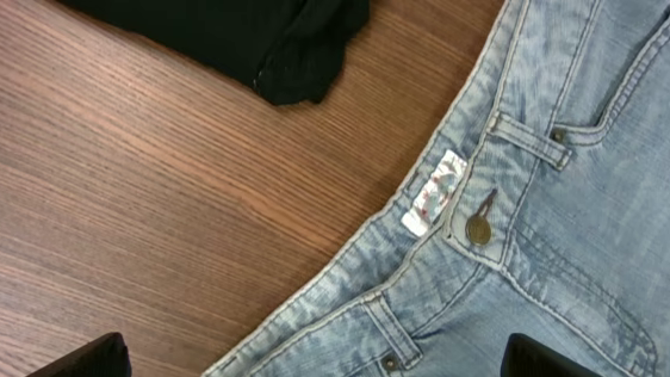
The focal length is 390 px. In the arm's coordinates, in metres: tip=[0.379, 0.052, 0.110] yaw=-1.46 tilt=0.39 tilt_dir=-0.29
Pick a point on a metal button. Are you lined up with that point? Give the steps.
Metal button: pixel (479, 223)
Where the gripper would land: (282, 254)
Offset right in the picture ≈ 0.117 m
Offset up in the picture ≈ 0.016 m
Picture right, in the arm's axes = (cos(yaw), sin(yaw)) = (cos(-1.46), sin(-1.46)) = (0.111, -0.994)
Picture up, in the arm's axes = (-sin(yaw), cos(yaw)) = (0.994, 0.111)
Move = offset right * picture right + offset up * picture up = 0.117 * (0.111, -0.994) + 0.016 * (0.994, 0.111) = (0.029, -0.115) m
New position = tip + move = (0.379, 0.052) + (0.029, -0.115) = (0.408, -0.063) m
Length of the move = sqrt(0.029^2 + (-0.115)^2) = 0.119 m
Lined up (within 0.02 m)? 0.119 >= 0.02, so no
